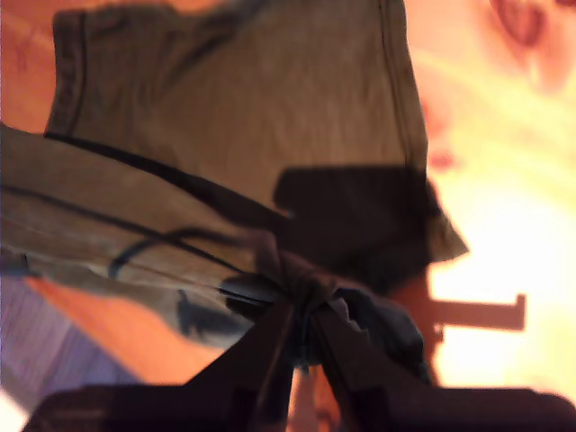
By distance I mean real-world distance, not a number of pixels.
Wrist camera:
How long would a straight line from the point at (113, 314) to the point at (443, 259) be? about 0.234 meters
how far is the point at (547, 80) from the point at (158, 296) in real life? about 0.279 meters
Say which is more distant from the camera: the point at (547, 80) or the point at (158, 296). the point at (158, 296)
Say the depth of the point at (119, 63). about 0.316 meters
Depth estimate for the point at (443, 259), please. about 0.237 meters
